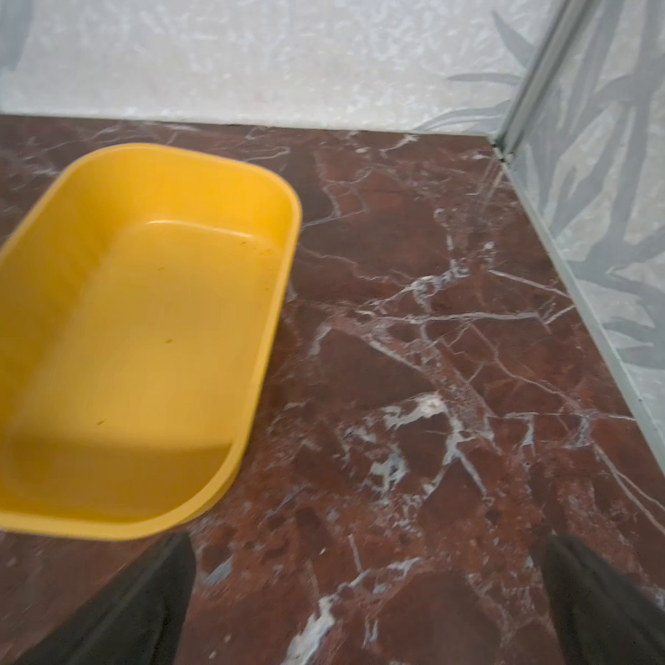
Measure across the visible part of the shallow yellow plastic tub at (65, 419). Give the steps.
True size ≈ 24.8 cm
Edge pixels: (37, 532), (131, 144)
Size in the image = √((131 − 37)² + (532 − 144)²) = 399 px
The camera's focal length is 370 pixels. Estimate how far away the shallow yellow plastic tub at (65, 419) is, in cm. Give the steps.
Distance = focal length × true size ÷ size in the image = 370 × 24.8 ÷ 399 = 23.0 cm
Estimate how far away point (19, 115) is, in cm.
36.9
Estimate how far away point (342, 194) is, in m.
0.39
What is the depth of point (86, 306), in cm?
27.2
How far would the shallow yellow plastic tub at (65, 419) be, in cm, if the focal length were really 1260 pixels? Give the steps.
Distance = focal length × true size ÷ size in the image = 1260 × 24.8 ÷ 399 = 78.3 cm
